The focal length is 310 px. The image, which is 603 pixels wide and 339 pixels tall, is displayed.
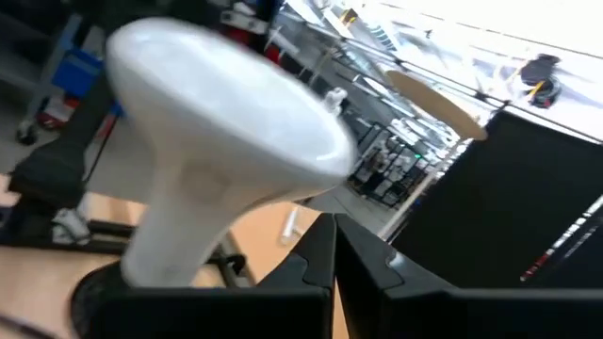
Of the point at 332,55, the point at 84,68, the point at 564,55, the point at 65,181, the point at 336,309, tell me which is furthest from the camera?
the point at 332,55

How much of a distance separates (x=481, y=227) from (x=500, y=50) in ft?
11.70

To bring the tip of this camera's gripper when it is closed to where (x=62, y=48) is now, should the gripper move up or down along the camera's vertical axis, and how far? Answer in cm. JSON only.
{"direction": "up", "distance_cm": 80.5}

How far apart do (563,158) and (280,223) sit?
1.04 metres

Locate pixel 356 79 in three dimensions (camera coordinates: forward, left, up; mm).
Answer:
(5519, -977, 1669)

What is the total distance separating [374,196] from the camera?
20.355 ft

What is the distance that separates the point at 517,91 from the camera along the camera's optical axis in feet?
11.65

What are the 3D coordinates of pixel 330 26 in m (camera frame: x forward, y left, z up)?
(5.047, -0.453, 2.417)

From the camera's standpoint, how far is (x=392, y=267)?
65 mm

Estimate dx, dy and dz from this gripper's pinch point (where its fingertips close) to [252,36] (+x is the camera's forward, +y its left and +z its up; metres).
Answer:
(0.148, 0.054, 0.134)

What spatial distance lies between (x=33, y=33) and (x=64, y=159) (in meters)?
2.66

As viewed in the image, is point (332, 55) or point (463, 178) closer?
point (463, 178)

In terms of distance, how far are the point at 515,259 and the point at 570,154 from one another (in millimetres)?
419

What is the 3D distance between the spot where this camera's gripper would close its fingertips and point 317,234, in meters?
0.03

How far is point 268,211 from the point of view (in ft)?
3.77

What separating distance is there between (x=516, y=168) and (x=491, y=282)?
442 mm

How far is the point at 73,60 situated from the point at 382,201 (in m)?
5.41

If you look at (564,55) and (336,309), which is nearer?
(336,309)

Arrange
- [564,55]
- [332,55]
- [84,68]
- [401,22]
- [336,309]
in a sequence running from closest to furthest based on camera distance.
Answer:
1. [336,309]
2. [84,68]
3. [564,55]
4. [401,22]
5. [332,55]

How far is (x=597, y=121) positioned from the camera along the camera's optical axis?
3.19 meters

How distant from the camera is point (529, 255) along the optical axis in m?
0.99

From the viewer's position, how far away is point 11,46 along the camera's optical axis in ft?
6.83

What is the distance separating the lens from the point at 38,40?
2.22 metres

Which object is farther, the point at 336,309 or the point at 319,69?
the point at 319,69

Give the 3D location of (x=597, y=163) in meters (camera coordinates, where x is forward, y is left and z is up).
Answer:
(0.983, -0.970, 0.024)

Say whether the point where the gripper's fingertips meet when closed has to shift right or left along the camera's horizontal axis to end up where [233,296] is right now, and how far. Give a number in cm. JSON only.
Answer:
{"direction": "left", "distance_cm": 1.8}

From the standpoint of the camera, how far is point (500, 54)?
3696mm
